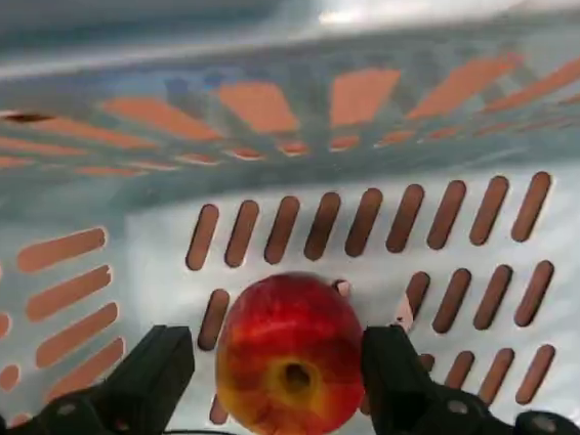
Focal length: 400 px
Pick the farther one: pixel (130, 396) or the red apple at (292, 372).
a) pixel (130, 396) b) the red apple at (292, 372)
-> b) the red apple at (292, 372)
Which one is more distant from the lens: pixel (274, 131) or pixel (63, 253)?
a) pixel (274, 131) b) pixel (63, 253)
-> b) pixel (63, 253)
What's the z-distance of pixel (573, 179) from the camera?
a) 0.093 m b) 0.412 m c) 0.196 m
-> c) 0.196 m
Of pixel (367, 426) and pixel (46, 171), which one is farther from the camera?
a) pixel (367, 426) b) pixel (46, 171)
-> a) pixel (367, 426)
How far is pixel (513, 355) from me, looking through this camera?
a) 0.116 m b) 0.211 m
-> b) 0.211 m
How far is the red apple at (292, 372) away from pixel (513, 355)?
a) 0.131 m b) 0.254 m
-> a) 0.131 m
